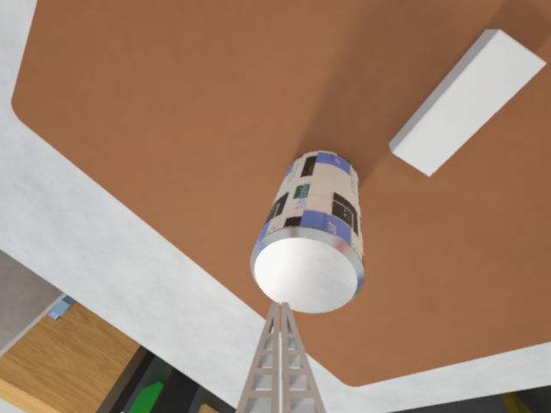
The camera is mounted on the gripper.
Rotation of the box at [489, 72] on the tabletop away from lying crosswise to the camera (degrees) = 61
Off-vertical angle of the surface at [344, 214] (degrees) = 0
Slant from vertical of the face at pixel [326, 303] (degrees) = 90
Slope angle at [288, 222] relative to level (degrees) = 90
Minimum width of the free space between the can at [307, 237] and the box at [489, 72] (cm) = 3.3
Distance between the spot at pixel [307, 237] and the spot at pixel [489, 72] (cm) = 15.5
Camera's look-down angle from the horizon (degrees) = 56
